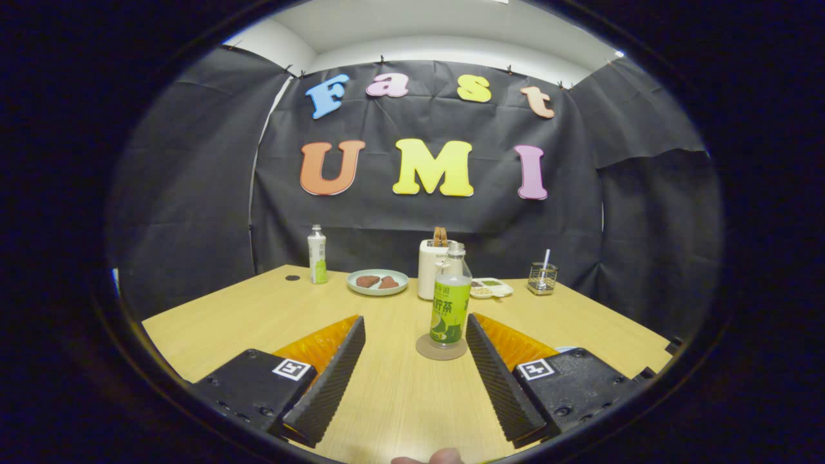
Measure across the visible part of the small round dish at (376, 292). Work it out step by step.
True span ~ 19.4 cm
Opposite edges: (347, 282), (408, 282)
Span in pixels = 408 - 347 = 61 px
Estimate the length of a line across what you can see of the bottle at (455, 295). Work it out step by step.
True span ~ 5.5 cm
Opposite edges: (433, 293), (469, 297)
Span in pixels = sqrt((469 - 433)**2 + (297 - 293)**2) = 36 px
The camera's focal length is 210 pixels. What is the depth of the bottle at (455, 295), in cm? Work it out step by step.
Depth = focal length * true span / span in pixels = 210 * 5.5 / 36 = 32.1 cm
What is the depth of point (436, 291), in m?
0.312
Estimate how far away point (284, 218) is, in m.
0.764
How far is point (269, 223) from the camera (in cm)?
76.0
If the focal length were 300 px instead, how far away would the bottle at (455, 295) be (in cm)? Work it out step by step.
Depth = focal length * true span / span in pixels = 300 * 5.5 / 36 = 45.8 cm
